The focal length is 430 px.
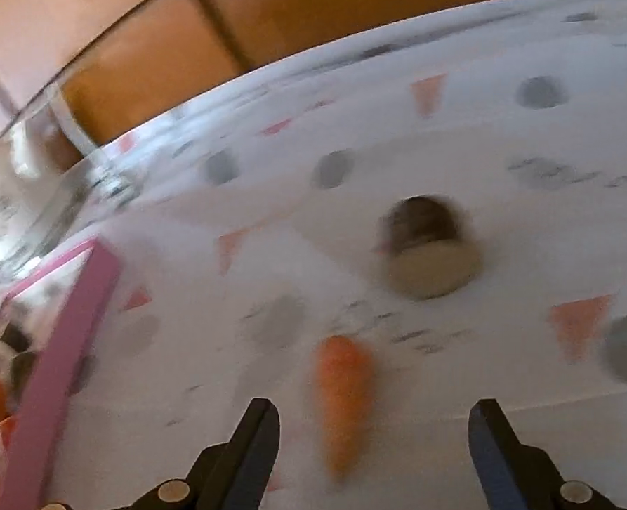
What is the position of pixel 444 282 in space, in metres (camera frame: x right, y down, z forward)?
(0.051, 0.010, 0.164)

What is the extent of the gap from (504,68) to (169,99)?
0.388 m

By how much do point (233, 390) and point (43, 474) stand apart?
0.143 m

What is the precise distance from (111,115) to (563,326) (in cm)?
55.7

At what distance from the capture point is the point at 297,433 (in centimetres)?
15.5

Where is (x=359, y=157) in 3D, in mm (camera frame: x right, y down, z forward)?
(27, -60, 262)

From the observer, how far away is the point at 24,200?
1.452 ft

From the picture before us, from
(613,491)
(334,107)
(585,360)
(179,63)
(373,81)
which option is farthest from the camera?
(179,63)

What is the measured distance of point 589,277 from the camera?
0.141 metres

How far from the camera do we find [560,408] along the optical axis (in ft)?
0.378

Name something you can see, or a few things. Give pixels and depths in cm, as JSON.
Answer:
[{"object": "tabletop", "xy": [626, 434], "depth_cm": 9.7}]

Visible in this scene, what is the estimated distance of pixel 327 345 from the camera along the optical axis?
16.1 centimetres

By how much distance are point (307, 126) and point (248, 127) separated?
0.349 feet

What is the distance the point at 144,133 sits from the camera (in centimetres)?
47.0

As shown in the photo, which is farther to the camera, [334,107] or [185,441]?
[334,107]

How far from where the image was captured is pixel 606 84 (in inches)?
7.96

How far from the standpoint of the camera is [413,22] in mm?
345

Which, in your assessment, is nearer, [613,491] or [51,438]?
[613,491]
